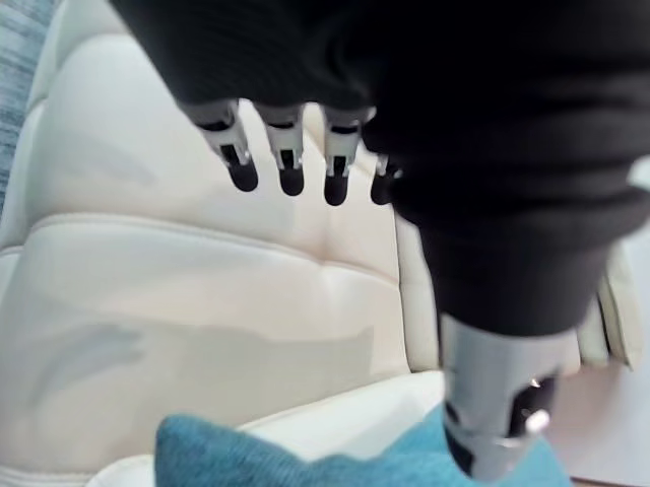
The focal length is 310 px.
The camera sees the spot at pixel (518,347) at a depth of 6.6 cm.
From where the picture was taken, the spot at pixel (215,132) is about 11.3 cm away.
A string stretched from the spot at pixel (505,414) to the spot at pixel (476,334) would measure 2.2 cm.
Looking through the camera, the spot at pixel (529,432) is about 7.4 cm away.
